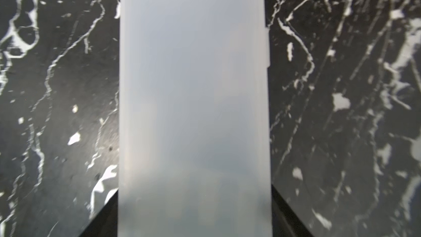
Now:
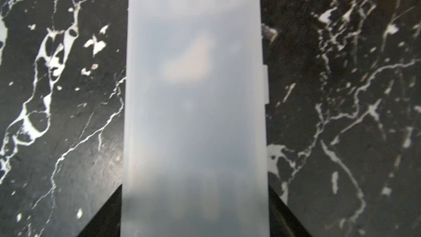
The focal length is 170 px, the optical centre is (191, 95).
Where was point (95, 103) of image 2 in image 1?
[78, 12]
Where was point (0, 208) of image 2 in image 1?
[2, 115]
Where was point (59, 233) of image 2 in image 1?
[59, 128]
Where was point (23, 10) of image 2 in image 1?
out of view
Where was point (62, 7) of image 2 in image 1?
out of view
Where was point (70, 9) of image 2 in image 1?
out of view
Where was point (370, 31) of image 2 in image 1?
out of view
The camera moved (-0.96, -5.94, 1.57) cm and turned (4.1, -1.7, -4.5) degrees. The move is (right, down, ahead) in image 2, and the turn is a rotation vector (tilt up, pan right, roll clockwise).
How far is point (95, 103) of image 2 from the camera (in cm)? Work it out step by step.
In image 1: (78, 12)
Lens distortion: small, but non-square pixels can throw off triangulation
Depth by eye: about 11.7 cm
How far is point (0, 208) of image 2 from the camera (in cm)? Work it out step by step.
In image 1: (2, 115)
Lens distortion: small, but non-square pixels can throw off triangulation
Depth by eye: about 11.6 cm
